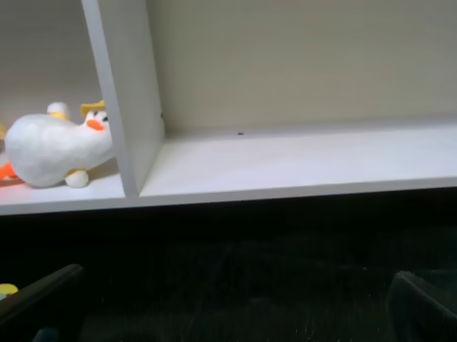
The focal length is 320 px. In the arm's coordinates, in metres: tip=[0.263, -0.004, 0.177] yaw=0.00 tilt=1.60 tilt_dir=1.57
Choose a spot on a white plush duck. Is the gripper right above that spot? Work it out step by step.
White plush duck: pixel (53, 149)
Going straight down, the gripper lands: below the picture
Error right in the picture ~ -0.193 m
Error up in the picture ~ 0.215 m
Picture right, in the arm's axes = (cos(yaw), sin(yaw)) = (cos(0.00), sin(0.00)) = (1.000, 0.000)
Picture up, in the arm's axes = (-sin(yaw), cos(yaw)) = (0.000, 1.000)
Move = error right * picture right + error up * picture up = -0.193 * (1.000, 0.000) + 0.215 * (0.000, 1.000) = (-0.193, 0.215) m
Goal = tip + move = (0.263, -0.004) + (-0.193, 0.215) = (0.070, 0.211) m
Length of the move = sqrt((-0.193)**2 + 0.215**2) = 0.289 m
Lined up (within 0.02 m)? 0.289 >= 0.02, so no
